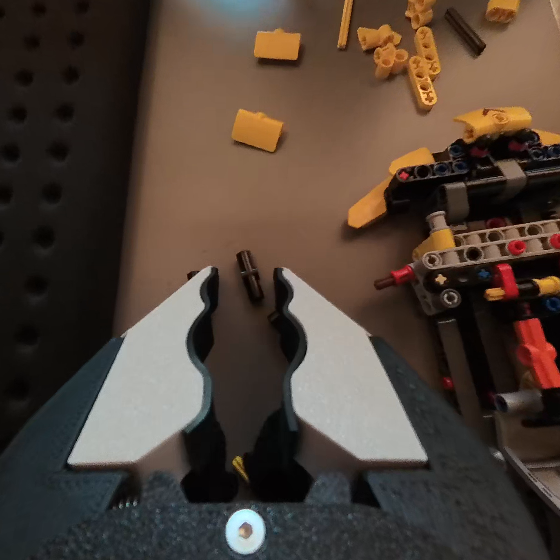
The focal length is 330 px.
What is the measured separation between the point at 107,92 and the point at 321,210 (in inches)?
4.74

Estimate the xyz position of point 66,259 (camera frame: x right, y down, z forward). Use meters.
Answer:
(-0.093, -0.009, 0.136)

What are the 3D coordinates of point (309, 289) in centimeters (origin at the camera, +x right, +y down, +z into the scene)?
(1.0, 0.4, 11.7)

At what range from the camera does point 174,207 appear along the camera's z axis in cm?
16.8

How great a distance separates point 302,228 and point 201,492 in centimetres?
12.7

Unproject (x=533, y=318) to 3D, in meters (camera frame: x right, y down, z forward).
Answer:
(0.087, 0.014, 0.122)

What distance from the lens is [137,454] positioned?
0.195 ft

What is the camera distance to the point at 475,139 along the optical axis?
0.149 meters

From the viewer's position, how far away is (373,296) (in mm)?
158

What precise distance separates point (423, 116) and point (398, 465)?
0.595 feet

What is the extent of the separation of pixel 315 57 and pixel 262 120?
0.187 feet

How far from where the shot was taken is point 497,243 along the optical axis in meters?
0.139

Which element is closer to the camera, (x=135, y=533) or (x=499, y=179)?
(x=135, y=533)

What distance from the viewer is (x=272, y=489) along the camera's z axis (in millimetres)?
129

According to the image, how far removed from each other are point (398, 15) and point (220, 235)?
0.544 feet

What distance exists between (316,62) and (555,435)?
0.208 meters

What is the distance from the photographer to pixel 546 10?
21.0cm

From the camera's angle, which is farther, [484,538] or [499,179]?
[499,179]

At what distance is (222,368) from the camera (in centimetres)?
14.5

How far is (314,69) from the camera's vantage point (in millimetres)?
196
